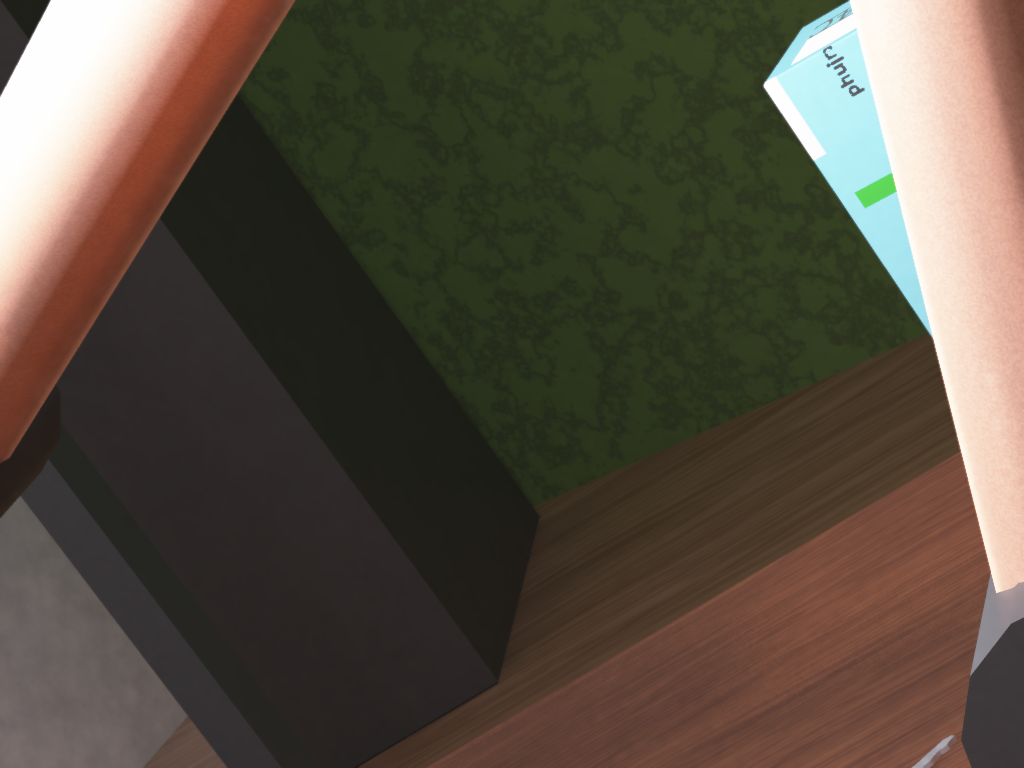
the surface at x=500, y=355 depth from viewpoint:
14.3 ft
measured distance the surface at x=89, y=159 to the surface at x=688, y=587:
9.7 ft
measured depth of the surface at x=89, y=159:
2.5 ft
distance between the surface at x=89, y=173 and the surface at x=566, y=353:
11.5 ft
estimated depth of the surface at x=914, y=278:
3.6 ft
